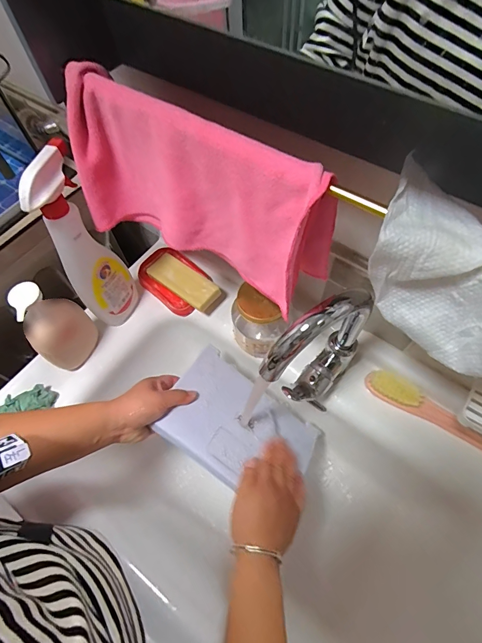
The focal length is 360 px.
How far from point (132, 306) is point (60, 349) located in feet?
0.48

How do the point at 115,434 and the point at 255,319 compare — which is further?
the point at 255,319

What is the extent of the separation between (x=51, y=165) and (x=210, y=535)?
0.54 m

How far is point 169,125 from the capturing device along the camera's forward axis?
1.100 feet

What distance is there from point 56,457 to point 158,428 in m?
0.12

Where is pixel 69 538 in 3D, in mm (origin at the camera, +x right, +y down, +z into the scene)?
(-183, 232, 385)

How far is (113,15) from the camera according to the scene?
40.8 centimetres

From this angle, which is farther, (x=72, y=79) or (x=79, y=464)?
(x=79, y=464)

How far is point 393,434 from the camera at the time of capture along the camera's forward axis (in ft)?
1.84

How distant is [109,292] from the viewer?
0.55m

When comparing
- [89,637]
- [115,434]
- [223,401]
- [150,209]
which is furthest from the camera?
[223,401]

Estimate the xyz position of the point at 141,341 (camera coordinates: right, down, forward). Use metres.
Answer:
(-0.172, 0.035, 0.624)

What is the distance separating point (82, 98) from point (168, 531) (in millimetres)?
561

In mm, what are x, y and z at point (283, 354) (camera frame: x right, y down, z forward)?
(41, 32, 344)

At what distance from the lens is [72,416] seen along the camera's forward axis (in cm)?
40.4

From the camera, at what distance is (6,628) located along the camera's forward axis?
205mm

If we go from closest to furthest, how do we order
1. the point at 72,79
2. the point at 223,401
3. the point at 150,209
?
the point at 72,79 < the point at 150,209 < the point at 223,401

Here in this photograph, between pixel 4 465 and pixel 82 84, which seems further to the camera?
pixel 82 84

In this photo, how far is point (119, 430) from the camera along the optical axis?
433 millimetres

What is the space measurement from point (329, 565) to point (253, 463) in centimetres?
21.9

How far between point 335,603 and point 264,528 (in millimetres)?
202

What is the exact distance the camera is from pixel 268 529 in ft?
1.37

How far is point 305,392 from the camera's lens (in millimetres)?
499
